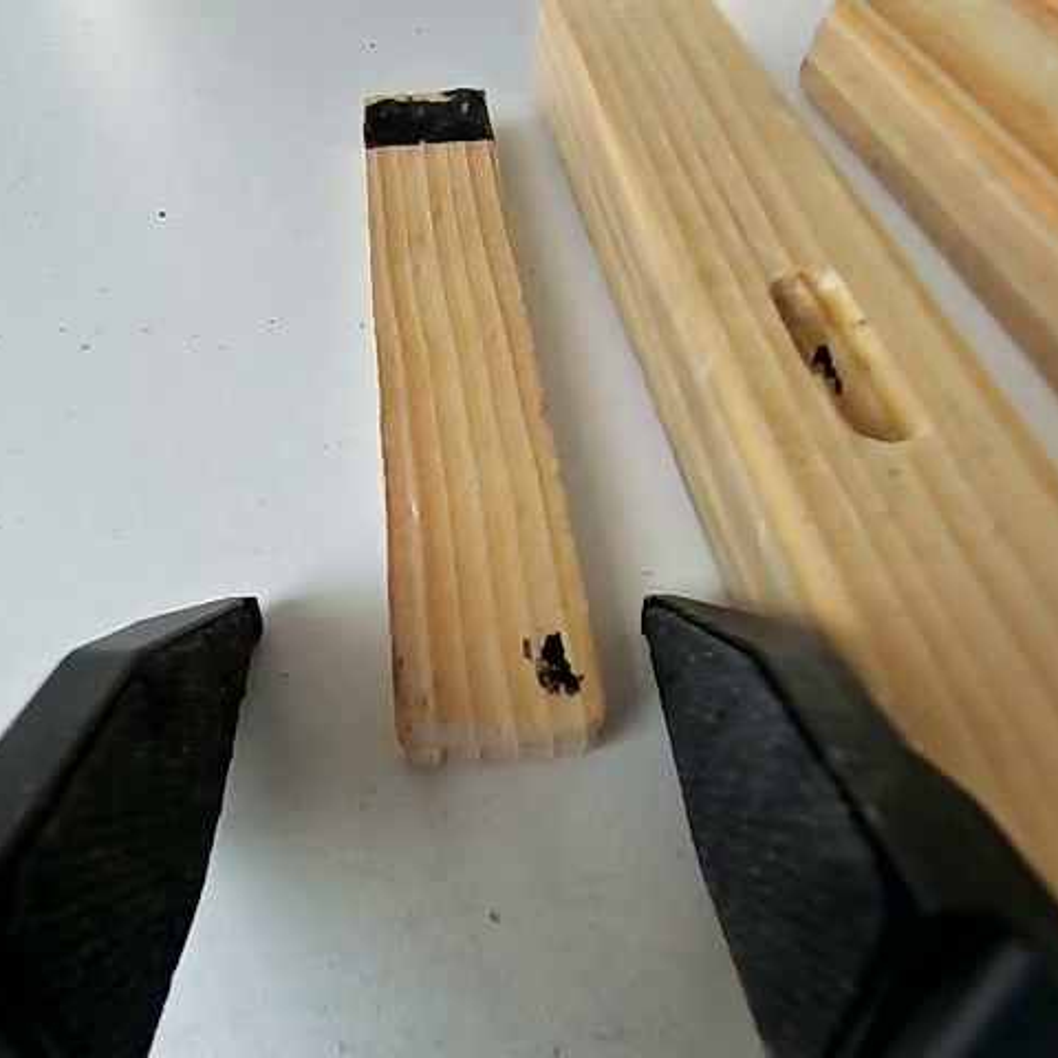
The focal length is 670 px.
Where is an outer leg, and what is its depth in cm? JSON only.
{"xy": [765, 331], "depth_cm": 9.8}
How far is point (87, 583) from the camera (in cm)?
9.7
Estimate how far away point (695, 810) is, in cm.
8.3
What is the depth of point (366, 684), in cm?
9.1
